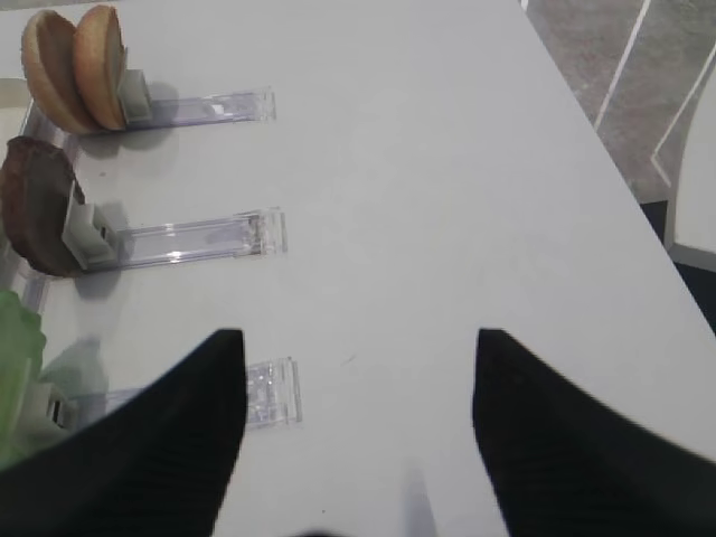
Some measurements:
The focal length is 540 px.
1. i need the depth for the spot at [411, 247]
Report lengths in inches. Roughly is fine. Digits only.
15
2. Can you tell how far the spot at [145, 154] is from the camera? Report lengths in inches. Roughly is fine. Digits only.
17
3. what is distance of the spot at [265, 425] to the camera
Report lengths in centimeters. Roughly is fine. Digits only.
30
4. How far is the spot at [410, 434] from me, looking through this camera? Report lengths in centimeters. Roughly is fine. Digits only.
30
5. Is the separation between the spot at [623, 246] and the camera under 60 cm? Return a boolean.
true
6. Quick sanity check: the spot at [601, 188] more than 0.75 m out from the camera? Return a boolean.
false
